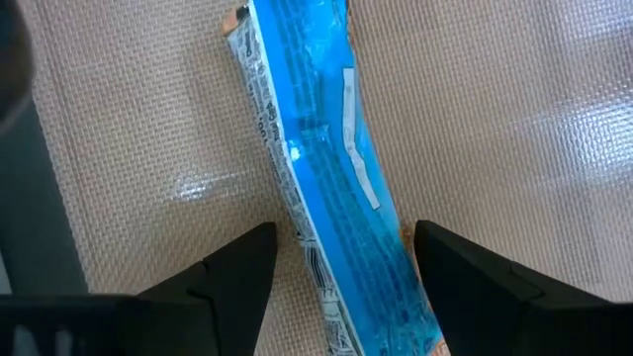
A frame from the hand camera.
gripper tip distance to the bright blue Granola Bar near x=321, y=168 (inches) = 1.2
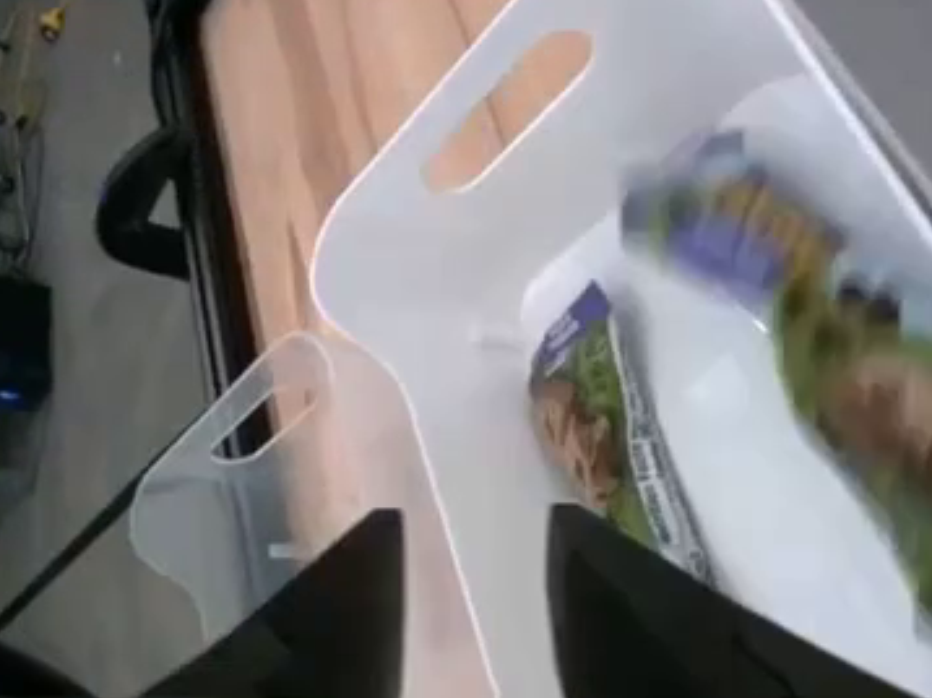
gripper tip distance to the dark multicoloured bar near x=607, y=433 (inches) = 5.3
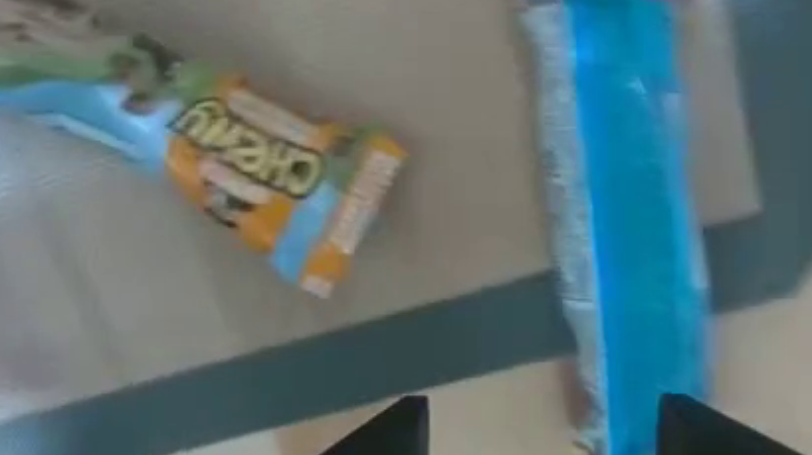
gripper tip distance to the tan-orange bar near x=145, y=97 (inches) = 4.7
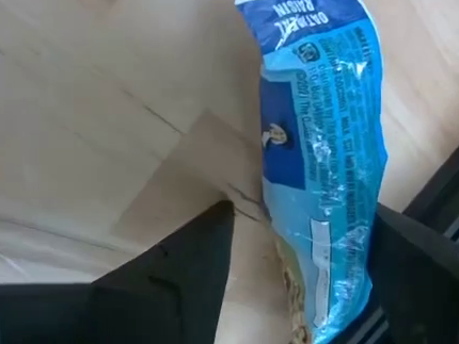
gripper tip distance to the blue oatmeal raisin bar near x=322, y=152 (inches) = 1.4
